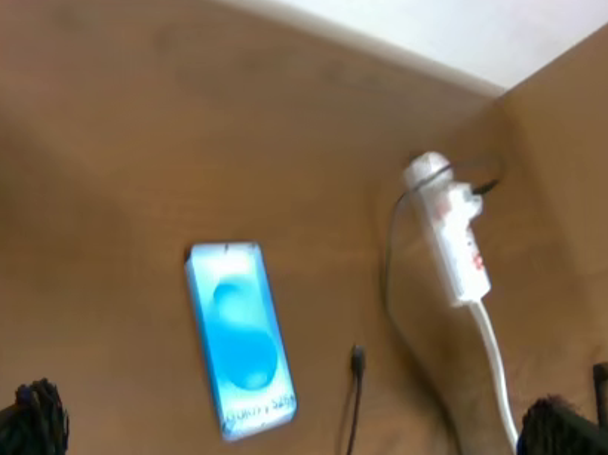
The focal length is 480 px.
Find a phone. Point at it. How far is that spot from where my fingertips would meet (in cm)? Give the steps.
Where the fingertips would meet: pixel (289, 427), depth: about 9.5 cm
Phone: pixel (249, 372), depth: about 40.3 cm
Ahead = object depth - fingertip depth = 40.3 - 9.5 = 30.8 cm
Right of the fingertips: about -3.6 cm
Down from the fingertips: about 6.3 cm
Distance = sqrt(ahead^2 + right^2 + down^2) = sqrt(30.8^2 + (-3.6)^2 + 6.3^2) = 31.6 cm
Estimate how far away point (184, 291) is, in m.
0.41
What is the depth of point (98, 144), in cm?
40.3
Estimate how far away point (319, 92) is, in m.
0.62
